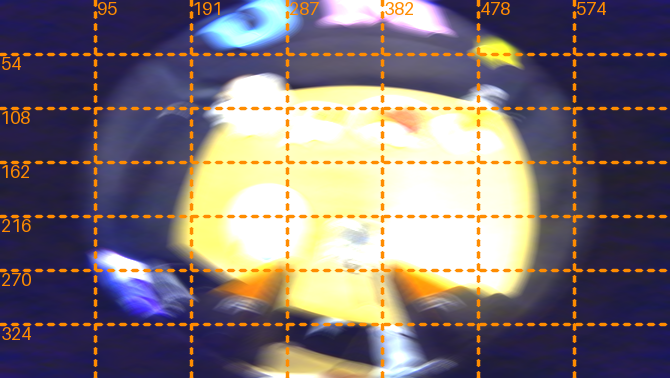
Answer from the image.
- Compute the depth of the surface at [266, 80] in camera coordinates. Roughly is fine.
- 39 centimeters
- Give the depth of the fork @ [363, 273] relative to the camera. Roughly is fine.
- 21 centimeters
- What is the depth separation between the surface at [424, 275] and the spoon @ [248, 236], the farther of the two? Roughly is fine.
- 27 centimeters
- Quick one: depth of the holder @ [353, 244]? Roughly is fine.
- 32 centimeters
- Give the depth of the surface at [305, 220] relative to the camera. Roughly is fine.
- 38 centimeters
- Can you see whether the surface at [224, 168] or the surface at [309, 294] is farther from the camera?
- The surface at [224, 168]
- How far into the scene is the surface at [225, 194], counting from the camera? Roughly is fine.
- 45 centimeters
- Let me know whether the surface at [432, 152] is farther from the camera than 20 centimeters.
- Yep
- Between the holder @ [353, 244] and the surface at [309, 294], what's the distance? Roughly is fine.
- 17 centimeters
